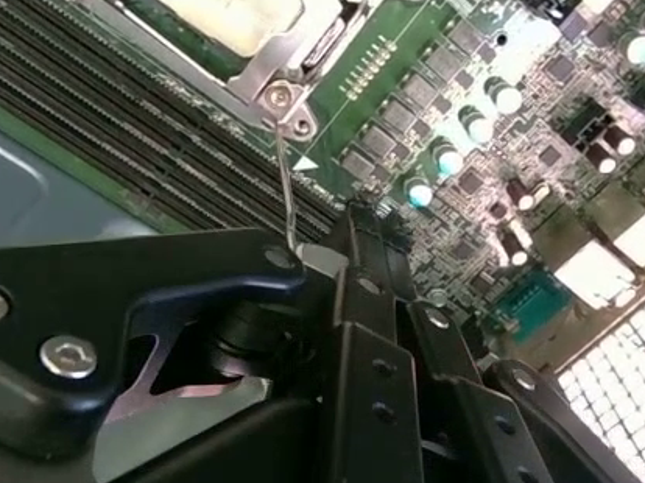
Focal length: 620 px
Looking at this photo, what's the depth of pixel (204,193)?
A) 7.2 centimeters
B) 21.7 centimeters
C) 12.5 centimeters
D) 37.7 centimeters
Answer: B) 21.7 centimeters
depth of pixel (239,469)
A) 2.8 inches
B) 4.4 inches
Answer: A) 2.8 inches
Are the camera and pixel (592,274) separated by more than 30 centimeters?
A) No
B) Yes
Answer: A) No
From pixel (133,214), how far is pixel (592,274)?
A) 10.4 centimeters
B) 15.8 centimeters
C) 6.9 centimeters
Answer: B) 15.8 centimeters
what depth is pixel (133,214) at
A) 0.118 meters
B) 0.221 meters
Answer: B) 0.221 meters
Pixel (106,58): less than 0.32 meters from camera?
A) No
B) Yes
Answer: B) Yes
